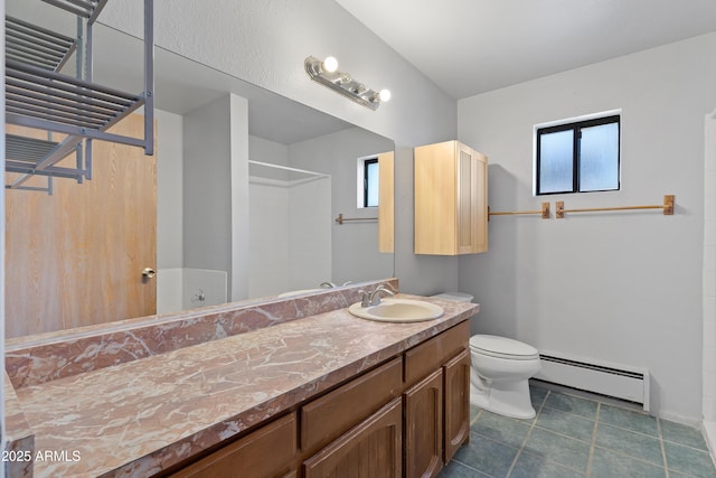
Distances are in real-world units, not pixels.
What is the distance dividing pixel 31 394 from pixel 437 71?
9.24 ft

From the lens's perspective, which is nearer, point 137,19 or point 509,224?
point 137,19

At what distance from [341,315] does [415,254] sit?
1.05 metres

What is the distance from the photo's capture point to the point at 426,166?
2.50 meters

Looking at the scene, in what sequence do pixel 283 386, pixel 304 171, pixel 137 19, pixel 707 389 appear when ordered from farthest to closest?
pixel 707 389, pixel 304 171, pixel 137 19, pixel 283 386

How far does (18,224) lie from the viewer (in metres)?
0.89

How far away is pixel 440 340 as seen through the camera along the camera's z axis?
157cm

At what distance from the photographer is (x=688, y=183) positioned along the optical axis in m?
2.18

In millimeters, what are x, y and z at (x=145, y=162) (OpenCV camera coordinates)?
(-702, -252, 1136)

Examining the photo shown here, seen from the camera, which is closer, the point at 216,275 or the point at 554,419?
the point at 216,275

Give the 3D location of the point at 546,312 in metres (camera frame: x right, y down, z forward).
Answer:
(1.50, 0.59, 2.72)

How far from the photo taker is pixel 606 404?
241 centimetres

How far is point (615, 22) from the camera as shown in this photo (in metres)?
2.03

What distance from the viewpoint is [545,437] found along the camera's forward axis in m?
2.04

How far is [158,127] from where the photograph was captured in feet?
3.82

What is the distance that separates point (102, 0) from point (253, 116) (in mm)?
733

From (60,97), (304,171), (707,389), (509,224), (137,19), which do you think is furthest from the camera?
(509,224)

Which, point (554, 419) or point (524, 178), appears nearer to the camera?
point (554, 419)

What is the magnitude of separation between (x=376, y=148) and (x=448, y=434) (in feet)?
5.37

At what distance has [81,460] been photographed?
22.9 inches

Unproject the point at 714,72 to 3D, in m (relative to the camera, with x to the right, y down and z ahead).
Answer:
(2.20, -1.03, 2.12)

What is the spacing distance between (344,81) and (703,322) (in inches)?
104

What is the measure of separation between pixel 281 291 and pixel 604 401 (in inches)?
96.3
